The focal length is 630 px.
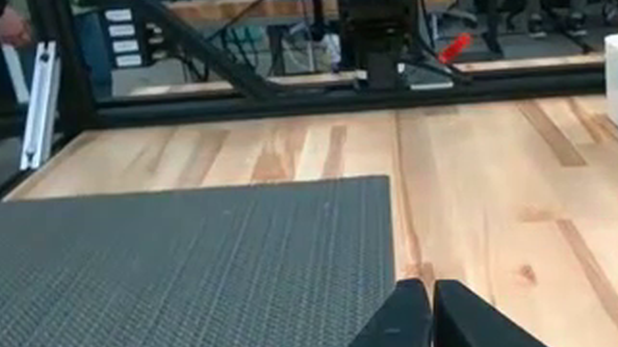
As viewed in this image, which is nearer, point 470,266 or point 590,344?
point 590,344

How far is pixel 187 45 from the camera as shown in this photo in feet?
2.407

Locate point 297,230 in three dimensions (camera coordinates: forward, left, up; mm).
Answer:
(485, 7, -44)

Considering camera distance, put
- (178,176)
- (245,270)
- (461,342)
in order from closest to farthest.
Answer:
(461,342), (245,270), (178,176)

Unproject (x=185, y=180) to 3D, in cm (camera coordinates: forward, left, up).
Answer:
(60.9, 11.4, -0.7)

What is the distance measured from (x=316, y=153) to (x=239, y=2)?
1.185m

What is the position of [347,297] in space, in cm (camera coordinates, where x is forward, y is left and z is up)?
(39.3, -2.5, -7.9)

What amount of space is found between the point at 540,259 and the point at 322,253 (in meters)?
0.151

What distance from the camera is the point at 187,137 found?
72.8cm

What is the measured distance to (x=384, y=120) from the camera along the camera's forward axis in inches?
27.75

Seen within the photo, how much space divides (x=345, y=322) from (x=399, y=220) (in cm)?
13.3

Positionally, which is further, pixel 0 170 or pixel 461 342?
pixel 0 170

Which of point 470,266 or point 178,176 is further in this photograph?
point 178,176

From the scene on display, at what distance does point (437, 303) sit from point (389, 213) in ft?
1.322

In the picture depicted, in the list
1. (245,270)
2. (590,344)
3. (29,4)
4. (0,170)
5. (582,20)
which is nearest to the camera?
(590,344)

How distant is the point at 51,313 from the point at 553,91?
576mm

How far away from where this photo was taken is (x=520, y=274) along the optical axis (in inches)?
15.39

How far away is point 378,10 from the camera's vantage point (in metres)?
0.702

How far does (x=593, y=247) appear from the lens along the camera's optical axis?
1.340 ft

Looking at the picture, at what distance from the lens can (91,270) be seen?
1.531 feet

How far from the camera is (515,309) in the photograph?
0.360m

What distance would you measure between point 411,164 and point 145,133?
0.334m

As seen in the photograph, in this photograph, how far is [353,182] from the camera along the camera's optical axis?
1.836 feet
